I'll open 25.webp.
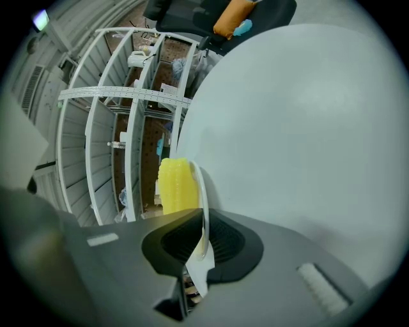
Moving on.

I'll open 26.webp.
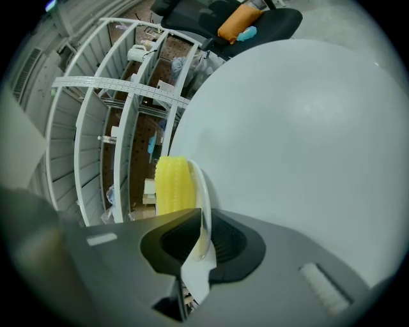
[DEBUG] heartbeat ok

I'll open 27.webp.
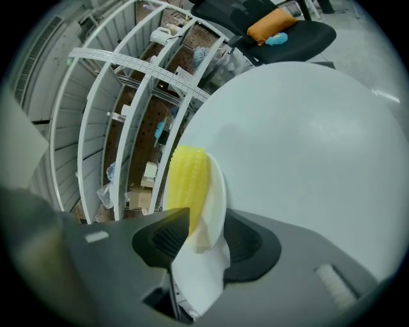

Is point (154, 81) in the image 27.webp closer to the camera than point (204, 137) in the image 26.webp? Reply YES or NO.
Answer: NO
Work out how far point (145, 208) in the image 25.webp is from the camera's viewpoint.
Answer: 35.2 inches
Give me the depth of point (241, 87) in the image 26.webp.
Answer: 3.6 inches
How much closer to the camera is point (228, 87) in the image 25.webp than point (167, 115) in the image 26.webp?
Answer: 33.0 inches
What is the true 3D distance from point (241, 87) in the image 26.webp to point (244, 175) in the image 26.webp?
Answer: 3.9 inches
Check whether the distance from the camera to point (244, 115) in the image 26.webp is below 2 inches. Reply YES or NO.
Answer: NO
